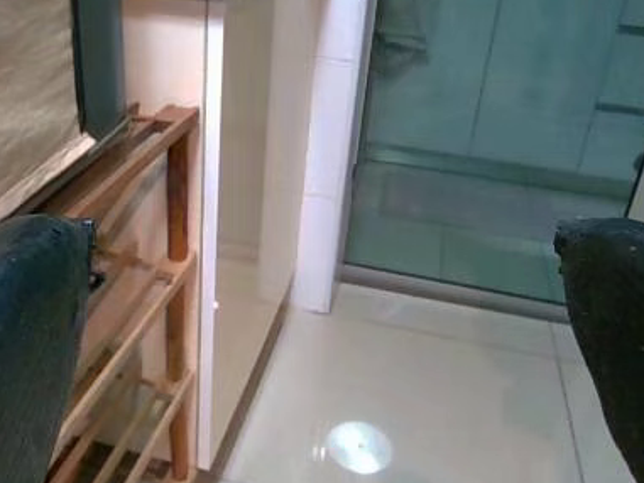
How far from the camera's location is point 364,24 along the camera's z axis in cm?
108.7

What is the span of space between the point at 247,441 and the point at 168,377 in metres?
0.284

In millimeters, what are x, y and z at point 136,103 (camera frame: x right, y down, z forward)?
(-200, -148, 702)

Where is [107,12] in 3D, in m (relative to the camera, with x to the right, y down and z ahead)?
(-0.169, -0.180, 0.504)

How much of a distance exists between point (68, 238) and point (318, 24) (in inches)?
40.96

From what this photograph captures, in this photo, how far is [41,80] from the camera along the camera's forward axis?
42.8 cm

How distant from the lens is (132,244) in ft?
2.222

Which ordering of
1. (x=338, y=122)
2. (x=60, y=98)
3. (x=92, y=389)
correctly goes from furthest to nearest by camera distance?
(x=338, y=122) > (x=92, y=389) > (x=60, y=98)

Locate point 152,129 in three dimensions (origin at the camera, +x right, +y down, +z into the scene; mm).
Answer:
(-173, -115, 670)

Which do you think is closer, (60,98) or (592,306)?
(592,306)

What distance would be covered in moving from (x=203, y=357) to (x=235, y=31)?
40.9cm

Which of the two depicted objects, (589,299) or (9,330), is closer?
(9,330)

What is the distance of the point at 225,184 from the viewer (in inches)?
30.48

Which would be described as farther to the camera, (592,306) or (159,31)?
(159,31)

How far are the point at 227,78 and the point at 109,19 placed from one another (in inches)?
8.05

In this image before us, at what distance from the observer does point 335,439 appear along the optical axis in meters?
1.091

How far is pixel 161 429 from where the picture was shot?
812 mm

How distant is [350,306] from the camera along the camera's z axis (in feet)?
4.503

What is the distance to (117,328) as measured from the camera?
699 millimetres

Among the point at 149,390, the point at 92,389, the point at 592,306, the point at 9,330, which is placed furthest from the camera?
the point at 149,390

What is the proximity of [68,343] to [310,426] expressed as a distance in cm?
105.3

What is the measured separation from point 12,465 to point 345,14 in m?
1.080

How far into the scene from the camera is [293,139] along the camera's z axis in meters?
1.034
